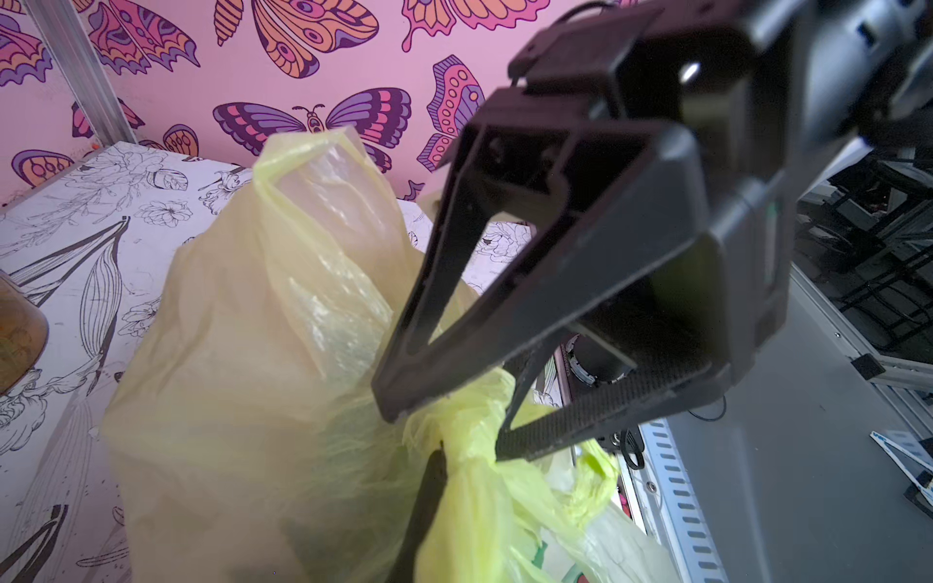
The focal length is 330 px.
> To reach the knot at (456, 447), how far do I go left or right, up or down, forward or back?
0.001 metres right, 0.010 metres up and 0.000 metres back.
